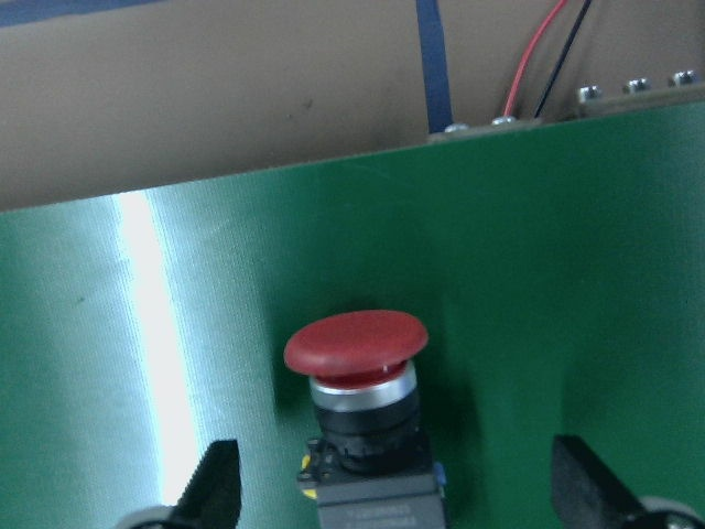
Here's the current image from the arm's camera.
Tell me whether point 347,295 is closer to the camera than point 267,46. yes
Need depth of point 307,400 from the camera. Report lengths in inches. 6.5 inches
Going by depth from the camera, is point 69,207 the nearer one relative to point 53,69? yes
